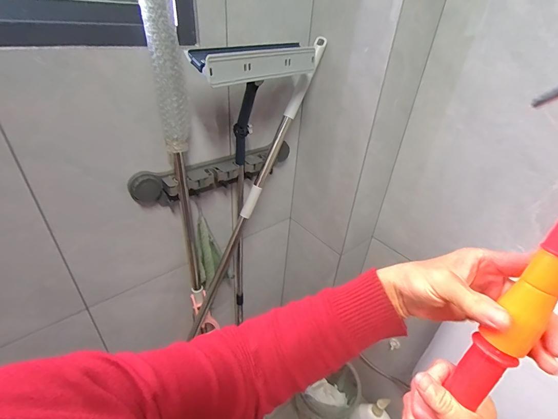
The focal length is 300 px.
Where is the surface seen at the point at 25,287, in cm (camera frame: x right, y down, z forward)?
(-51.6, 15.9, 60.2)

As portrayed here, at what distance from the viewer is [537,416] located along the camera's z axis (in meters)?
0.69

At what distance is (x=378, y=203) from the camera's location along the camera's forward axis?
0.90m

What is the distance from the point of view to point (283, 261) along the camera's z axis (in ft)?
3.77

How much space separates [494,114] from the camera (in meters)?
0.64

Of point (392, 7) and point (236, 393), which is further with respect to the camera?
point (392, 7)

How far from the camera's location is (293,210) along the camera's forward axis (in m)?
1.04

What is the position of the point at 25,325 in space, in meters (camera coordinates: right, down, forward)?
(-0.530, 0.242, 0.619)

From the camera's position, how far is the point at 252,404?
11.73 inches

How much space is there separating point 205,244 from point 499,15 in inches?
32.61

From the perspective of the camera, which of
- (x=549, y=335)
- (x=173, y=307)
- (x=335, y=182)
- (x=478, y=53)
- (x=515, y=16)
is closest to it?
(x=549, y=335)

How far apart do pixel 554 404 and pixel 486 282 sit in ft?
2.20

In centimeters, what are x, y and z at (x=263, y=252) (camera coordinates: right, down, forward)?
(-5.5, 15.7, 108.4)

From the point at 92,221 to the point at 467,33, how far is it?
0.91 m

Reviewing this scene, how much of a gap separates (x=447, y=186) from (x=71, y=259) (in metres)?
0.90

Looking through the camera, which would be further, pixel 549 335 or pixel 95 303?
pixel 95 303

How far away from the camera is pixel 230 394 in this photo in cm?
28.6

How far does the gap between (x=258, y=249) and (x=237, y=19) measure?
0.69 metres

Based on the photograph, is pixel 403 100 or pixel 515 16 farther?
pixel 403 100

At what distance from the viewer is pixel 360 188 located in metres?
0.80

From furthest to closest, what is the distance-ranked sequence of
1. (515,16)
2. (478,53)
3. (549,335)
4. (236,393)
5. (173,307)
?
(173,307) → (478,53) → (515,16) → (236,393) → (549,335)

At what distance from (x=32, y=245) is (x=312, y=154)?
70.8 cm

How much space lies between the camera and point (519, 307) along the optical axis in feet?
0.74
